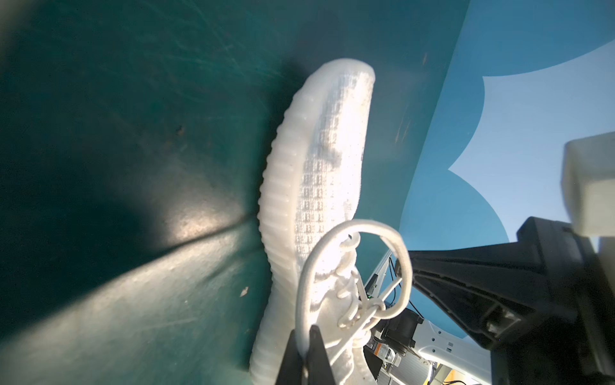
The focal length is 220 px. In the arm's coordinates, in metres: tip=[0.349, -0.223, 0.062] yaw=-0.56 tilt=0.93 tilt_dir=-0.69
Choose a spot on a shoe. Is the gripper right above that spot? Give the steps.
Shoe: at (310, 187)
Where the gripper would land: (224, 271)
Offset right in the picture ~ 0.038 m
Offset up in the picture ~ 0.044 m
Picture right, in the arm's axes = (cos(yaw), sin(yaw)) = (cos(-0.56), sin(-0.56)) = (0.847, -0.531)
Picture up, in the arm's axes = (-sin(yaw), cos(yaw)) = (0.531, 0.847)
Move = offset right * picture right + offset up * picture up = 0.038 * (0.847, -0.531) + 0.044 * (0.531, 0.847) = (0.056, 0.017) m
Target = tip + move = (0.349, -0.223) + (0.056, 0.017) = (0.405, -0.206) m
Length of the move = sqrt(0.056**2 + 0.017**2) = 0.059 m
Lined up (within 0.02 m)? 0.059 >= 0.02, so no
